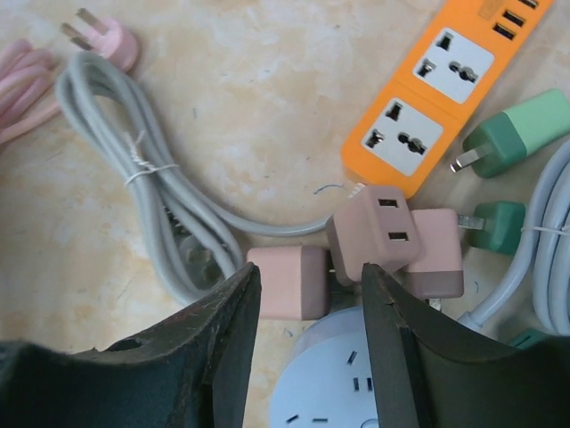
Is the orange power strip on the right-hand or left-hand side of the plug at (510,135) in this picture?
left
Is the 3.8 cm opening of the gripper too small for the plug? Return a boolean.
false
